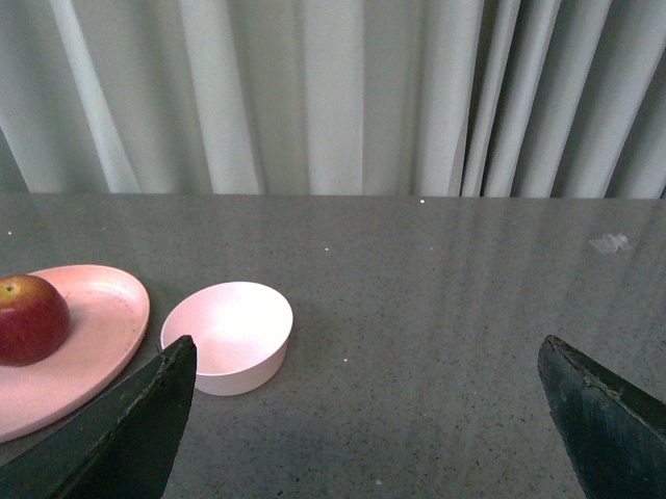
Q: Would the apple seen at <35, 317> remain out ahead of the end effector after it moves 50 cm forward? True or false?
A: false
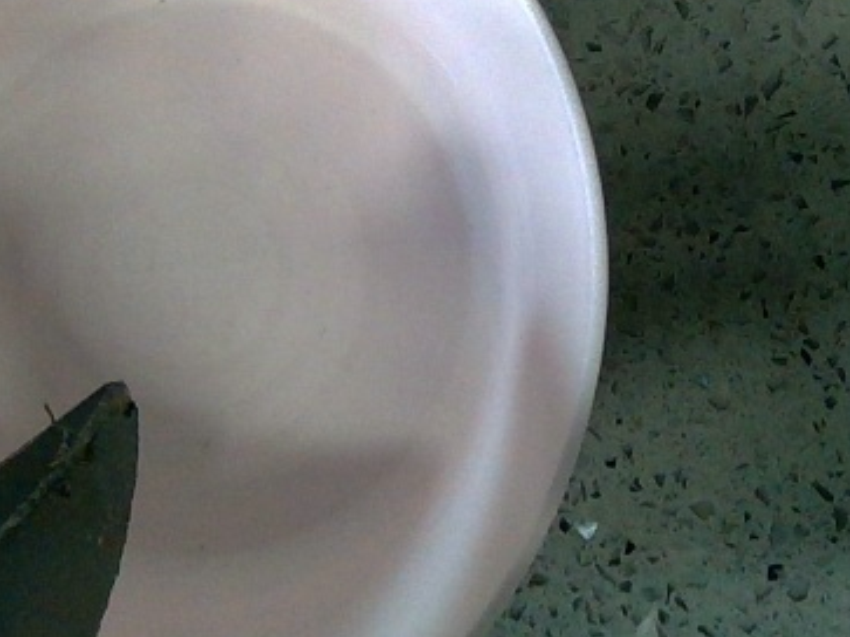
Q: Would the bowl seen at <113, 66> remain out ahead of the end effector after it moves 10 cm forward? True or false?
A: false
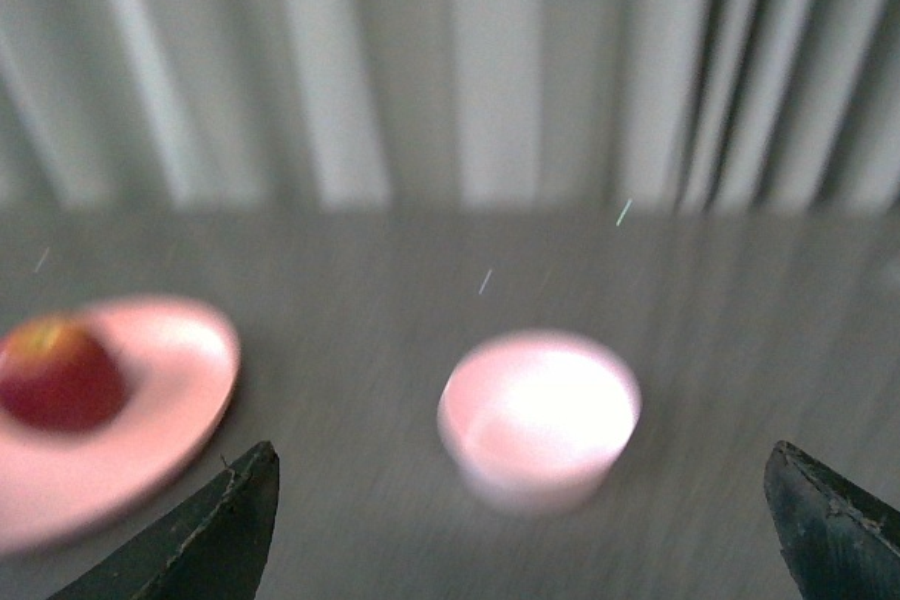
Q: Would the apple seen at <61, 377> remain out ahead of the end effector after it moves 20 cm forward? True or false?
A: true
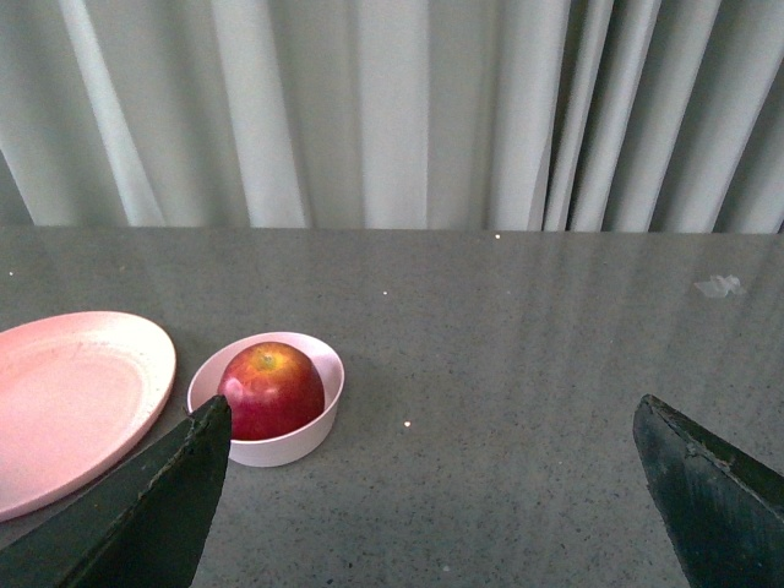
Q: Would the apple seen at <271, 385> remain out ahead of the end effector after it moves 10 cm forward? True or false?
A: true
